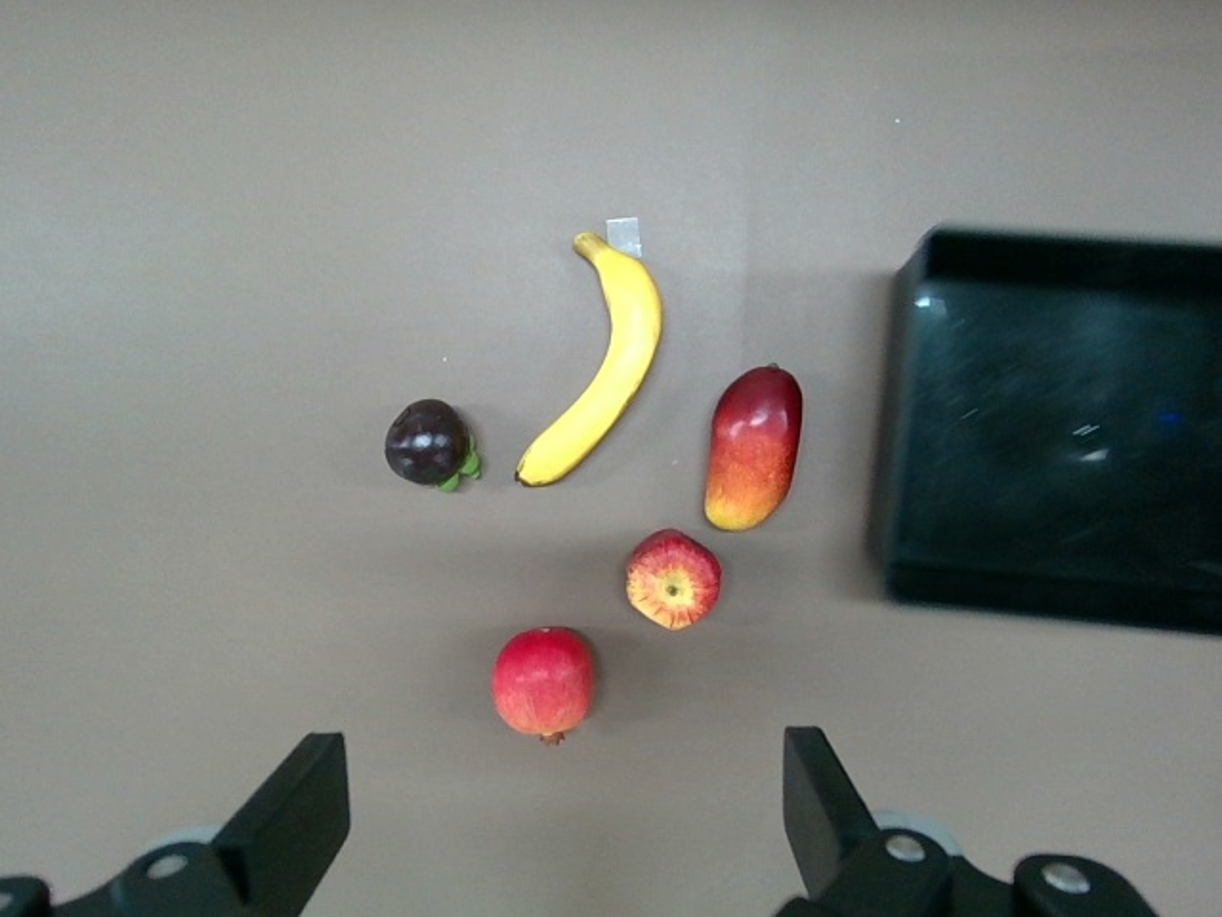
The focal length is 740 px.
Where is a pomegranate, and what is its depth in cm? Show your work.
Position in the image: (545, 667)
Edges: (542, 627), (542, 740)
Apparent size = 740 - 627 = 113 px
Actual size ≈ 8.0 cm
Depth = focal length · actual size / apparent size = 740 · 8.0 / 113 = 52.4 cm
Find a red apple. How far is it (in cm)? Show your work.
Position in the image: (673, 568)
Edges: (631, 554), (712, 604)
Apparent size = √((712 - 631)² + (604 - 554)²) = 95 px
Actual size ≈ 6.7 cm
Depth = focal length · actual size / apparent size = 740 · 6.7 / 95 = 52.2 cm
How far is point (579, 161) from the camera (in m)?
0.54
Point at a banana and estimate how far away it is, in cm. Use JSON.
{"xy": [631, 291], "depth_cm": 51.8}
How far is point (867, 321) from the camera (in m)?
0.55
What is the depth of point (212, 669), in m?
0.60
